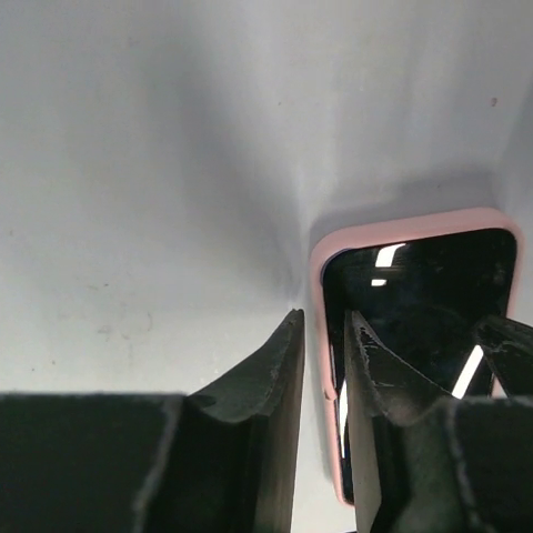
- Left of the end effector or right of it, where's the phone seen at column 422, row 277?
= right
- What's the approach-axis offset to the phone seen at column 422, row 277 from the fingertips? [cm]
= 1.1
